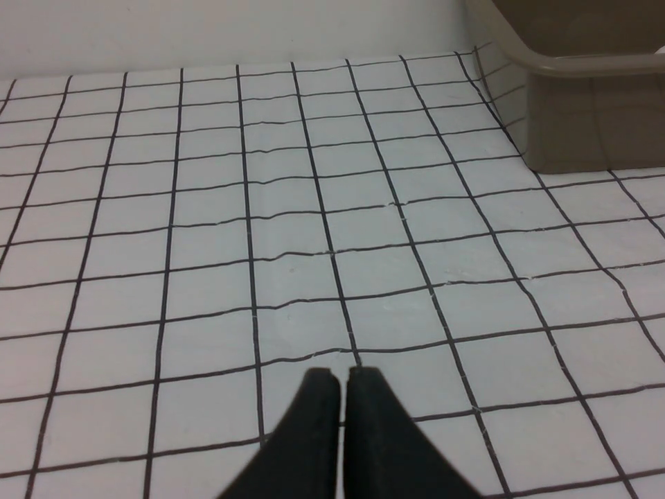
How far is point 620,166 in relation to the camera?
423mm

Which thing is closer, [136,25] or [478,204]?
[478,204]

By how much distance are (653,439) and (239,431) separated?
0.18 metres

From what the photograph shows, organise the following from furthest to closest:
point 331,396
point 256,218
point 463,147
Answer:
point 463,147 → point 256,218 → point 331,396

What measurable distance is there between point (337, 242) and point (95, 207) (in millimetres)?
164

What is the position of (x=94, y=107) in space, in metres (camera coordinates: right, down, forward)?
(-0.195, -0.117, 0.515)

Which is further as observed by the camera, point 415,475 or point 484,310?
point 484,310

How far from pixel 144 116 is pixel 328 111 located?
0.483 feet

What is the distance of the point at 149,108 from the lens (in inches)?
20.13

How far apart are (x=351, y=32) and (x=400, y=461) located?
20.74 inches

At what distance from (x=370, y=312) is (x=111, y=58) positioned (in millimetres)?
375

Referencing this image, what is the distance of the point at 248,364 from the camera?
306mm

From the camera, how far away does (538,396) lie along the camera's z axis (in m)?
0.29

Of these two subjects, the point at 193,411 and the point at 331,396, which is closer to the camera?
the point at 331,396

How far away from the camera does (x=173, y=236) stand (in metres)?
0.39

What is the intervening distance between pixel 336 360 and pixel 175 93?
32.0cm

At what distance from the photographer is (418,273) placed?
35.3 centimetres

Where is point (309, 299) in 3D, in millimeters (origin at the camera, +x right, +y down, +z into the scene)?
(-12, 27, 339)

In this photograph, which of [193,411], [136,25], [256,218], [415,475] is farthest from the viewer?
[136,25]

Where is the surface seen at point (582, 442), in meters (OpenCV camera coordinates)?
(0.108, 0.083, 0.270)

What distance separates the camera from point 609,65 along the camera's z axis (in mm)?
346

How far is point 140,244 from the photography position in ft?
1.24

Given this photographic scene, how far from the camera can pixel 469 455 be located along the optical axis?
0.27 metres
